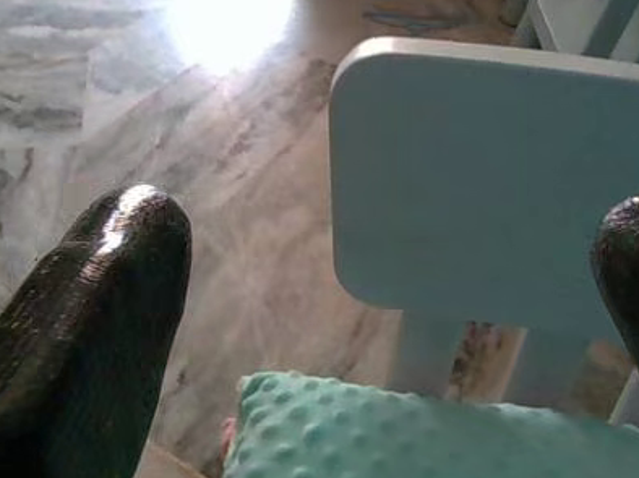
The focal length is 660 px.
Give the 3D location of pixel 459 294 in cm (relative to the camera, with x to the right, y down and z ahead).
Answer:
(10.0, 3.9, 47.2)

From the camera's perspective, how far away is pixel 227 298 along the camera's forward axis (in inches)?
42.44

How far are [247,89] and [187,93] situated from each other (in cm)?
12.8

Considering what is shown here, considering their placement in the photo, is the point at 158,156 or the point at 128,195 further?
the point at 158,156

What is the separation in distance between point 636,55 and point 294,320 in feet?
2.314

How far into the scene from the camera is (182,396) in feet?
3.169

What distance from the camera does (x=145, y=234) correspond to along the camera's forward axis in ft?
0.289

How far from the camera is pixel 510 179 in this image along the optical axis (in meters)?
0.411

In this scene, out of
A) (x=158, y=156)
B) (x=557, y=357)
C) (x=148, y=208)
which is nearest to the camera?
(x=148, y=208)

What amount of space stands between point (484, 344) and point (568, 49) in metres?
0.512

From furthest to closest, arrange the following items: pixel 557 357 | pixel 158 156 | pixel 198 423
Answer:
pixel 158 156, pixel 198 423, pixel 557 357

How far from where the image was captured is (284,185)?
1.255 meters

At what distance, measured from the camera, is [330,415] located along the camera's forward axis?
1.451ft

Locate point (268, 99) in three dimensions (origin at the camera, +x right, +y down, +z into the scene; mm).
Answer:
(-109, -301, 1425)

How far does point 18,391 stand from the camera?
0.203ft

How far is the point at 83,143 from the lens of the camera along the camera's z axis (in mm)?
1296

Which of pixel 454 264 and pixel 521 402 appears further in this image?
pixel 521 402

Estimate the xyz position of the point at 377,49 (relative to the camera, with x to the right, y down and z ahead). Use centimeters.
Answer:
(3.4, -11.2, 38.6)

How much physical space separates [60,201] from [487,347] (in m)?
0.769

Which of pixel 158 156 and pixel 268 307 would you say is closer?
pixel 268 307

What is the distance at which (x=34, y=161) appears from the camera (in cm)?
125.7

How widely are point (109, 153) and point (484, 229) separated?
100.1 cm

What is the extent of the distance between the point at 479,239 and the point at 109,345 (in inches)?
15.33
